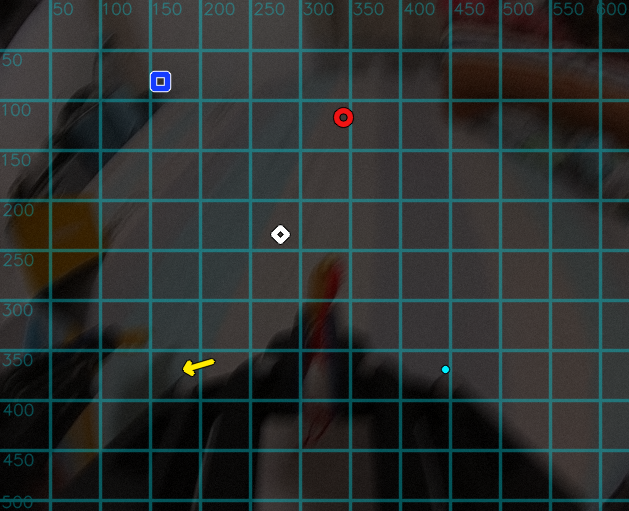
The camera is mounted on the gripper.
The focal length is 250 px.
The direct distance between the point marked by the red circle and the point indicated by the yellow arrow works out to sixty-two centimetres.
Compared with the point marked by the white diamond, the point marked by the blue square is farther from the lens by fifty-two centimetres.
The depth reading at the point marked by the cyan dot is nineteen centimetres.
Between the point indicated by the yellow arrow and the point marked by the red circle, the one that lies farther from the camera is the point marked by the red circle.
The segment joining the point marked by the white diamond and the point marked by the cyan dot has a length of twenty-five centimetres.
